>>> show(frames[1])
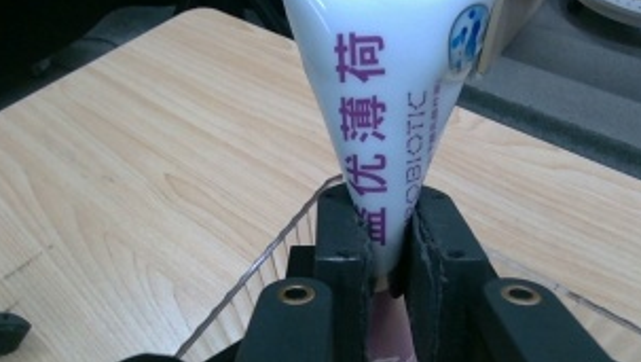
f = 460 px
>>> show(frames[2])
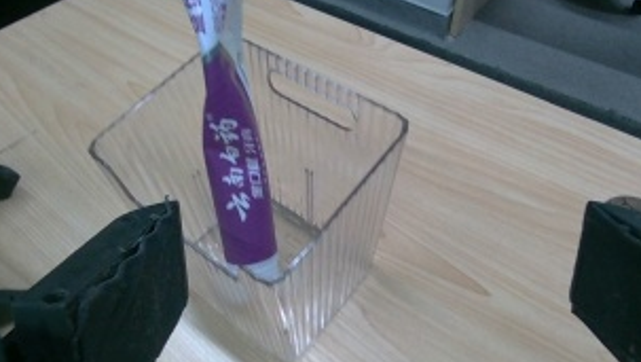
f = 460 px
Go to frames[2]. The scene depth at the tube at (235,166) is nine inches.
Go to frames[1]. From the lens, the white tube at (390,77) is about three inches away.
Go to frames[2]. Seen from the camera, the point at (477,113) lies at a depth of fourteen inches.
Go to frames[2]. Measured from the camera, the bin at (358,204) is seven inches away.
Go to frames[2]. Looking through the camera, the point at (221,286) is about eight inches away.
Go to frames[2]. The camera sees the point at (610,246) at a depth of three inches.
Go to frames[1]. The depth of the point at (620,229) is eleven inches.
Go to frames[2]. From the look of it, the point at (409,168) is thirteen inches from the camera.
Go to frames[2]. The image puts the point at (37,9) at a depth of fifty-nine inches.
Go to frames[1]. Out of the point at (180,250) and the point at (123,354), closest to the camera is the point at (123,354).
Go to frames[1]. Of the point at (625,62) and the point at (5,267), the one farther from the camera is the point at (625,62).
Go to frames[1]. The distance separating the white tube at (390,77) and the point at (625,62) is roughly sixty-six inches.
